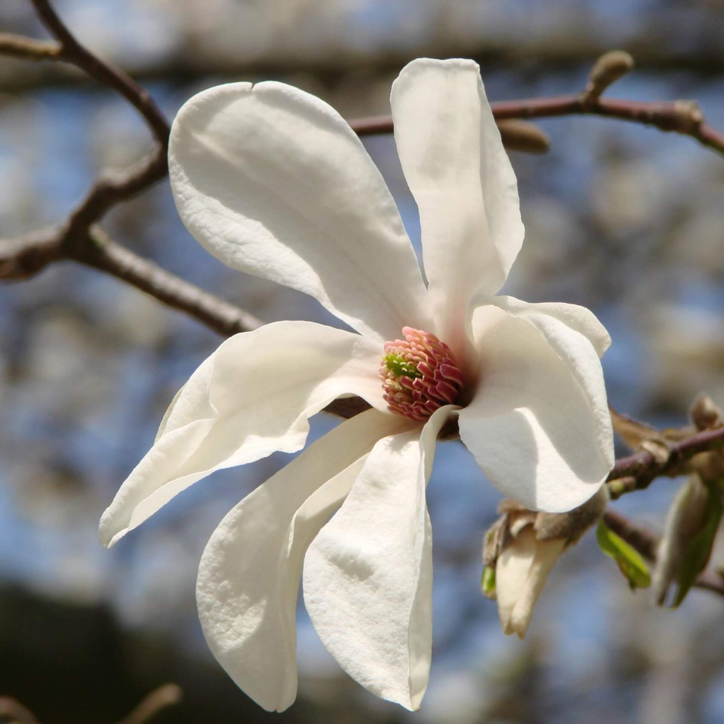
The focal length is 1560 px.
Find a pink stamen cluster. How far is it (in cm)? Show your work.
Pixel: (419, 374)
Opposite edges: (411, 327), (425, 419)
Size in pixels = √((425 - 411)² + (419 - 327)²) = 93 px
Real size ≈ 1.5 cm
Depth = focal length · real size / size in pixels = 1560 · 1.5 / 93 = 25.2 cm
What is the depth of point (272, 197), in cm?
24.4
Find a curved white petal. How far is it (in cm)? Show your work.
Pixel: (456, 187)
Opposite edges: (439, 61), (465, 343)
Size in pixels = √((465 - 439)² + (343 - 61)²) = 283 px
Real size ≈ 4.2 cm
Depth = focal length · real size / size in pixels = 1560 · 4.2 / 283 = 23.2 cm
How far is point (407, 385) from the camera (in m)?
0.25
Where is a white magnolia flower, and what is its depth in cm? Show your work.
Pixel: (293, 368)
Opposite edges: (283, 708), (410, 64)
Size in pixels = √((410 - 283)² + (708 - 64)²) = 656 px
Real size ≈ 9.8 cm
Depth = focal length · real size / size in pixels = 1560 · 9.8 / 656 = 23.3 cm
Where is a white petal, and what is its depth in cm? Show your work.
Pixel: (379, 570)
Opposite edges: (368, 687), (394, 436)
Size in pixels = √((394 - 368)² + (687 - 436)²) = 252 px
Real size ≈ 3.6 cm
Depth = focal length · real size / size in pixels = 1560 · 3.6 / 252 = 22.3 cm
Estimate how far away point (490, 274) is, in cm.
23.4
